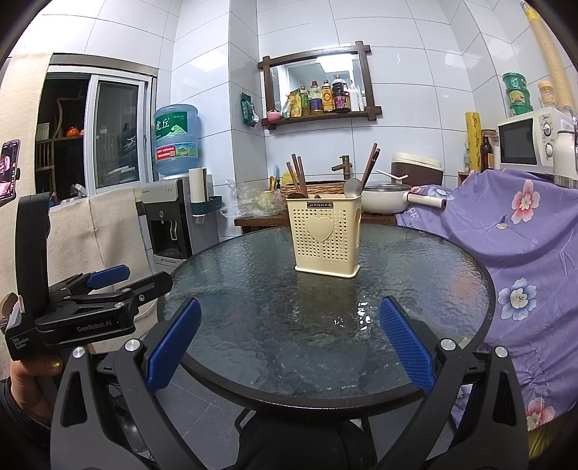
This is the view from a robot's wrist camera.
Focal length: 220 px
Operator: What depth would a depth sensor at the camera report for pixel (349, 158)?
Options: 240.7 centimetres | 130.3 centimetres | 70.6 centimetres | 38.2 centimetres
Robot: 130.3 centimetres
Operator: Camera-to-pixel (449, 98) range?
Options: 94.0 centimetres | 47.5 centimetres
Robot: 94.0 centimetres
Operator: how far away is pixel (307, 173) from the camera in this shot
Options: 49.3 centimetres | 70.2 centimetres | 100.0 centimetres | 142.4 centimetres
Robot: 142.4 centimetres
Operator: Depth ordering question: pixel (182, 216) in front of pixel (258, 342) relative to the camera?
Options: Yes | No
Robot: No
